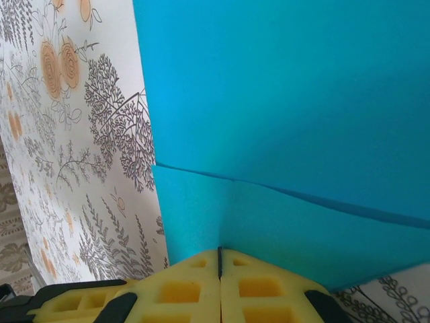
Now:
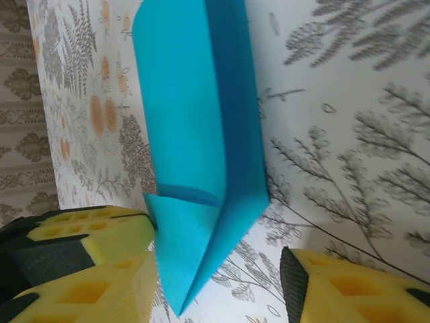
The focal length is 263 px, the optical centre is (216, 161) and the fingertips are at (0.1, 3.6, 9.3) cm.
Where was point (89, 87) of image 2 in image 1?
[37, 29]
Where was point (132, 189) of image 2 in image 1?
[107, 170]
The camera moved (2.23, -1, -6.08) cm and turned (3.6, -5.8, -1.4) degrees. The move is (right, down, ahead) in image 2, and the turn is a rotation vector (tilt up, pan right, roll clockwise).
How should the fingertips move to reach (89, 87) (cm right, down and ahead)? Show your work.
In image 1: (37, 29)
Lens distortion: small
With the camera's turn undone = (37, 29) rotated by (-3.6, 5.8, 1.4) degrees = (81, 52)
Disparity in y = 52 - 87 = -35 px
Pixels from centre = 52 - 161 = -109 px
Depth = (focal length * move down - pixels from centre * move ahead) / disparity = (263 * (-1) - (-109) * (-6.08)) / (-35) = (-263 - 662.72) / (-35) = -925.72 / (-35) = 26.4 cm
Right of the camera ~ -13.0 cm
Down from the camera ~ -7.5 cm
From the fingertips = (right, down, depth) - fingertips = (-13.0, -7.5, 26.4) - (0.1, 3.6, 9.3) = (-13.1, -11.1, 17.1) cm
Between the fingers? no
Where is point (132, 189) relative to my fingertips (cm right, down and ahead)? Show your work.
In image 1: (107, 170)
Lens distortion: small
With the camera's turn undone = (107, 170) rotated by (-3.6, 5.8, 1.4) degrees = (136, 184)
Disparity in y = 184 - 189 = -5 px, too small to triangulate
Estimated depth ~ 21.7 cm
Right of the camera = (x - centre x) * depth / focal length = (132 - 216) * 21.7 / 263 = -6.9 cm
Down from the camera = (y - centre y) * depth / focal length = (189 - 161) * 21.7 / 263 = 2.3 cm
From the fingertips = (right, down, depth) - fingertips = (-6.9, 2.3, 21.7) - (0.1, 3.6, 9.3) = (-7.0, -1.3, 12.4) cm
Between the fingers? no
